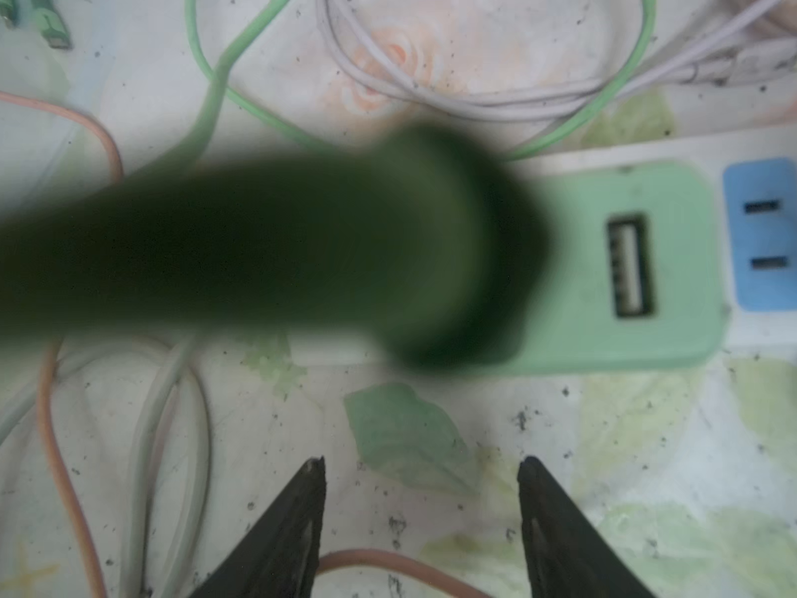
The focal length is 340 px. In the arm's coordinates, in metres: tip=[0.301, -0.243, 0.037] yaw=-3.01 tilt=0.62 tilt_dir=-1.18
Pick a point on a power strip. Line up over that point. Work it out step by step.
Power strip: at (781, 177)
Spot straight below the gripper: (432, 453)
Offset right in the image ≈ 0.094 m
Offset up in the image ≈ 0.074 m
Image right, in the arm's axes = (cos(yaw), sin(yaw)) = (cos(-3.01), sin(-3.01)) = (-0.991, -0.131)
Image up, in the arm's axes = (-sin(yaw), cos(yaw)) = (0.131, -0.991)
Move = offset right · image right + offset up · image up = 0.094 · (-0.991, -0.131) + 0.074 · (0.131, -0.991) = (-0.083, -0.086) m
New position = tip + move = (0.301, -0.243) + (-0.083, -0.086) = (0.218, -0.329) m
Distance to move = √((-0.083)² + (-0.086)²) = 0.120 m
Lined up already (within 0.02 m)? 0.120 ≥ 0.02, so no
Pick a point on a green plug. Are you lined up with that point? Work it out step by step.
Green plug: at (48, 21)
Spot straight below the gripper: (432, 453)
Offset right in the image ≈ -0.180 m
Offset up in the image ≈ 0.174 m
Image right, in the arm's axes = (cos(yaw), sin(yaw)) = (cos(-3.01), sin(-3.01)) = (-0.991, -0.131)
Image up, in the arm's axes = (-sin(yaw), cos(yaw)) = (0.131, -0.991)
Move = offset right · image right + offset up · image up = -0.180 · (-0.991, -0.131) + 0.174 · (0.131, -0.991) = (0.201, -0.149) m
New position = tip + move = (0.301, -0.243) + (0.201, -0.149) = (0.502, -0.392) m
Distance to move = √(0.201² + (-0.149)²) = 0.250 m
Lined up (within 0.02 m)? 0.250 ≥ 0.02, so no
